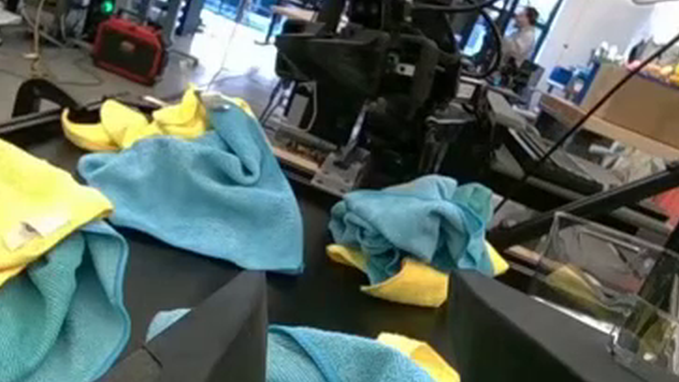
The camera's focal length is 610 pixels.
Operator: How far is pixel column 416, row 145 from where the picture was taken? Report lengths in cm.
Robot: 73.8 centimetres from the camera.
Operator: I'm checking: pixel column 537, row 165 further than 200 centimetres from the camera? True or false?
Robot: False
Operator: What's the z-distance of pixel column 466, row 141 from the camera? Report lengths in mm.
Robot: I'd say 1150 millimetres.
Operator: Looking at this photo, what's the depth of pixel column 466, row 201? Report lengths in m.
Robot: Its depth is about 0.672 metres.
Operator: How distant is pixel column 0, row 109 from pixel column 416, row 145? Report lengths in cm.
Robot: ~297.9 centimetres
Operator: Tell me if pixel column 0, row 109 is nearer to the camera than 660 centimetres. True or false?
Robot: True
